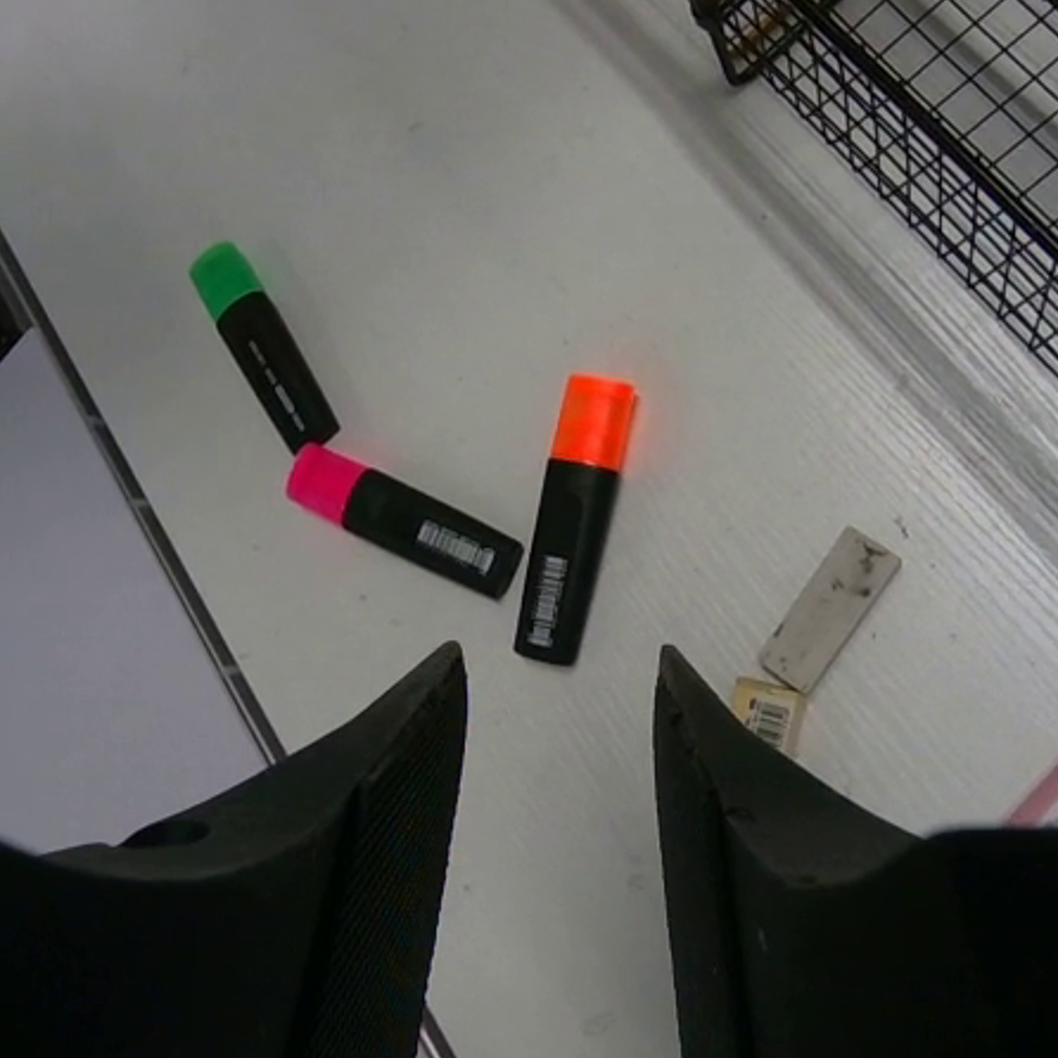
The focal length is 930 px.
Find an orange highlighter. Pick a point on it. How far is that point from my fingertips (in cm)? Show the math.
Where the fingertips would meet: pixel (558, 665), depth: about 14.9 cm
Orange highlighter: pixel (580, 494), depth: about 33.5 cm
Ahead = object depth - fingertip depth = 33.5 - 14.9 = 18.6 cm
Right of the fingertips: about 0.0 cm
Down from the fingertips: about -4.1 cm
Straight-line distance = sqrt(ahead^2 + right^2 + down^2) = sqrt(18.6^2 + 0.0^2 + (-4.1)^2) = 19.0 cm
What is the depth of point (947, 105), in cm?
31.2
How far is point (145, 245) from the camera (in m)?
0.445
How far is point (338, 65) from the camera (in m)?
0.412
